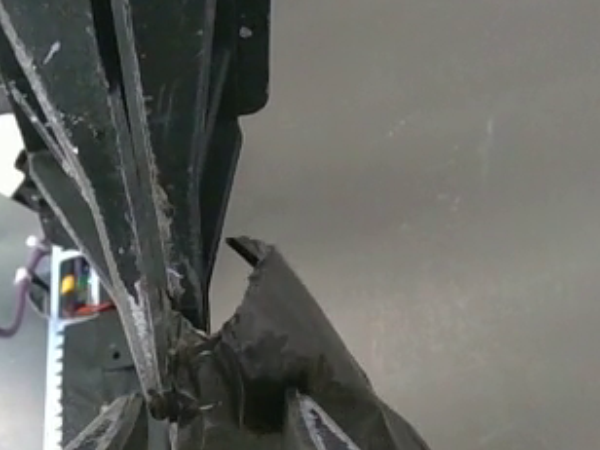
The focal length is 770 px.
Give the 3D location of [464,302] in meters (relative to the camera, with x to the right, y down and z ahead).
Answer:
(0.104, 0.050, 0.492)

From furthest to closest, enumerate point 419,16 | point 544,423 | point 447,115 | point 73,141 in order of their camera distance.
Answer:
point 419,16
point 447,115
point 544,423
point 73,141

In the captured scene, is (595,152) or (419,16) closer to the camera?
(595,152)

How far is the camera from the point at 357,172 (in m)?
0.565

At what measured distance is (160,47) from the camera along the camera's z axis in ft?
0.431

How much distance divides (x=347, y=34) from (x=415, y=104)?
9.6 centimetres

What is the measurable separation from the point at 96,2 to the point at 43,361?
48.2 cm

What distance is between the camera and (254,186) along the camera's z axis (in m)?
0.587

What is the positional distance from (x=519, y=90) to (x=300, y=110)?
0.526 feet

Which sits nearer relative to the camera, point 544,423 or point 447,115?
point 544,423

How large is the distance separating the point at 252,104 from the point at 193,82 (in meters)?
0.059

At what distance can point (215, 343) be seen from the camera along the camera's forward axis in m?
0.138

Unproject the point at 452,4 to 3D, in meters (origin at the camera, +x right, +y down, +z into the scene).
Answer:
(0.115, -0.166, 0.614)

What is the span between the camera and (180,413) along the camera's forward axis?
13.3 centimetres

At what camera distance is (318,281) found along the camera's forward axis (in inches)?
20.90

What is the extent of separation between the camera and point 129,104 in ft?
0.440

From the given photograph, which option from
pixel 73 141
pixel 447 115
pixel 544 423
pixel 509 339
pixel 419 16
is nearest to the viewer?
pixel 73 141

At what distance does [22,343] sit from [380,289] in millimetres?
281

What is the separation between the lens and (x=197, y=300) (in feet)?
0.446

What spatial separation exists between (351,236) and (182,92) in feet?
1.349

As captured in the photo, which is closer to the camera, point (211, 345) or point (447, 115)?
point (211, 345)

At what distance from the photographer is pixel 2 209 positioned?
651mm

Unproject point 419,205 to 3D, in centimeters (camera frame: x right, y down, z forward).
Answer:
(8.1, -1.2, 53.6)
